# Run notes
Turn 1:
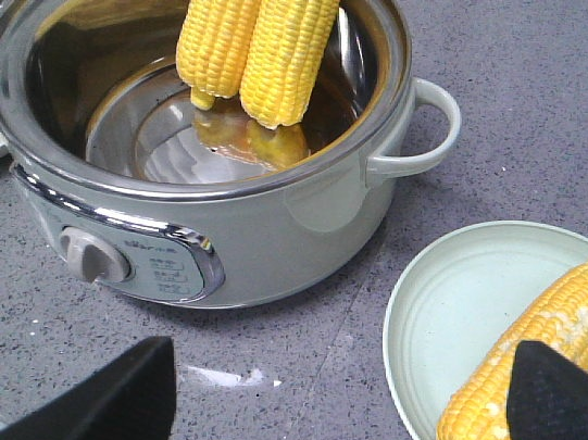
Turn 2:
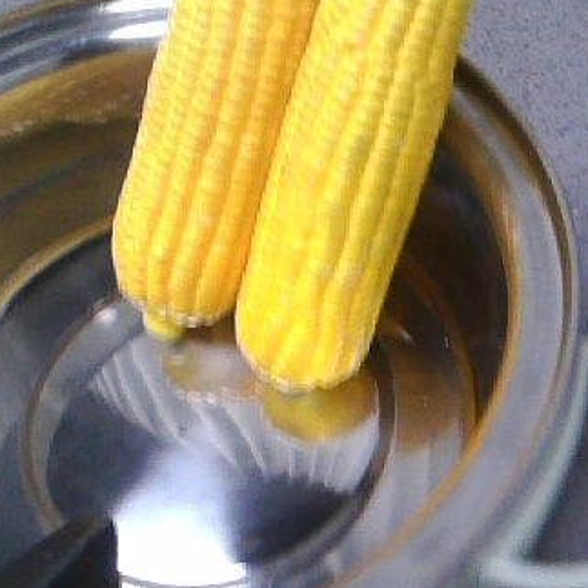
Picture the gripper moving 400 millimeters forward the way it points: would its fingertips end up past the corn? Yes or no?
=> Yes
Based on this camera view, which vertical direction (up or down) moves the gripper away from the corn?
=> Down
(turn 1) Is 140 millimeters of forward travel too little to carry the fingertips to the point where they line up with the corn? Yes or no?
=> Yes
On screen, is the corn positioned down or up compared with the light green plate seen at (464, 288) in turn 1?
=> Up
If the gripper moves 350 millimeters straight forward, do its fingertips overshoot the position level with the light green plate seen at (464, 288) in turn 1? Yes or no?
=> Yes
